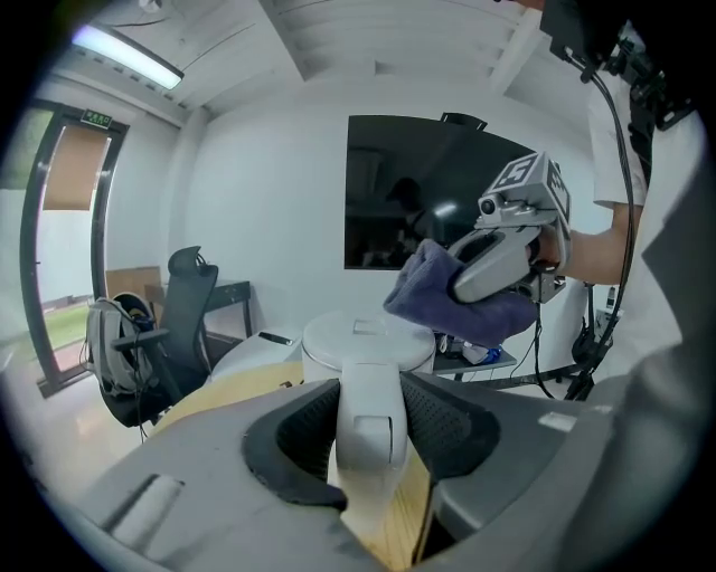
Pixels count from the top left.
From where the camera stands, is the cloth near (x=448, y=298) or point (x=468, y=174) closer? The cloth near (x=448, y=298).
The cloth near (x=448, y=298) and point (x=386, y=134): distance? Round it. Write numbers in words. Seventy-seven centimetres.
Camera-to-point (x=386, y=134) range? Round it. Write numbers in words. Fifty-five centimetres.
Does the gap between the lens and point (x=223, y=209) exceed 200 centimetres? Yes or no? No.
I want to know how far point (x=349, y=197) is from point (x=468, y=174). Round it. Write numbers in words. Fifty centimetres.
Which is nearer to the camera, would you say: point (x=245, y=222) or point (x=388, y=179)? Point (x=388, y=179).
